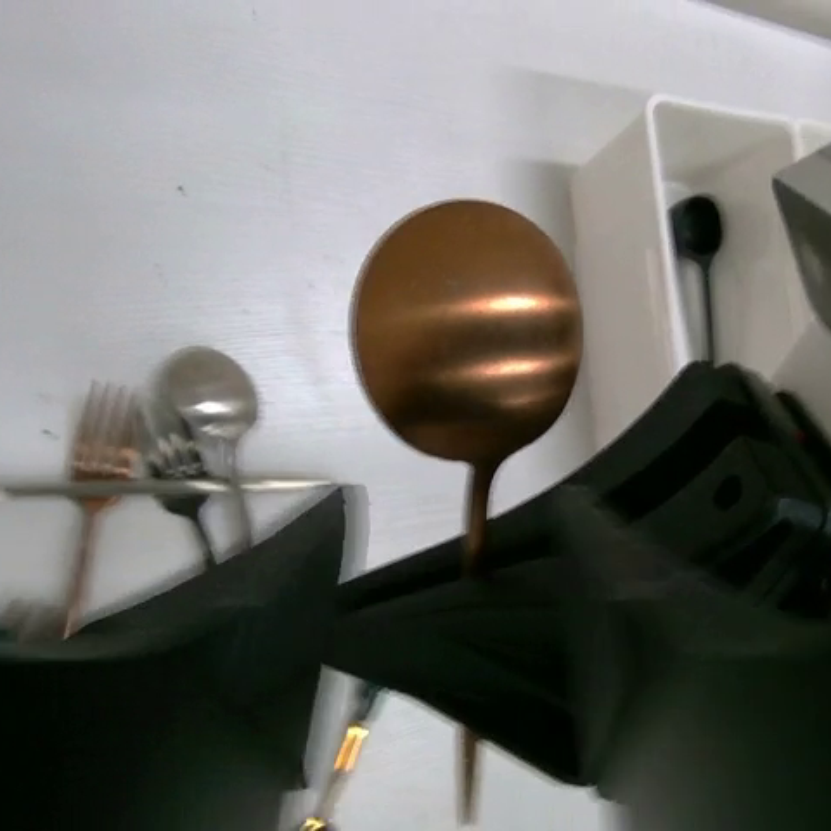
After the gold fork seen at (104, 450) and the black spoon seen at (693, 217) trade places, the black spoon seen at (693, 217) ends up on which side of where it started in the image, left or right?
Options: left | right
left
First claim: the black spoon seen at (693, 217) is not nearer the camera than the gold fork seen at (104, 450). Second claim: the gold fork seen at (104, 450) is not nearer the camera than the black spoon seen at (693, 217). Which is accurate, the second claim or the first claim?
Options: the second claim | the first claim
the first claim
Towing the gold fork seen at (104, 450) and the black spoon seen at (693, 217) away from the lens together, is the gold fork seen at (104, 450) the trailing one?
Options: no | yes
yes
If the gripper ignored the item closer to the image's bottom edge, which of the black spoon seen at (693, 217) or the gold fork seen at (104, 450) would it pick?
Options: the black spoon | the gold fork
the black spoon
If the camera were rotated 180 degrees about its viewing axis, would the black spoon seen at (693, 217) appear to the right of the gripper?
Options: yes | no
no
To line up the gripper with the gold fork seen at (104, 450), which way, right or left, should the gripper be moved in the camera's view?
Options: left | right
left
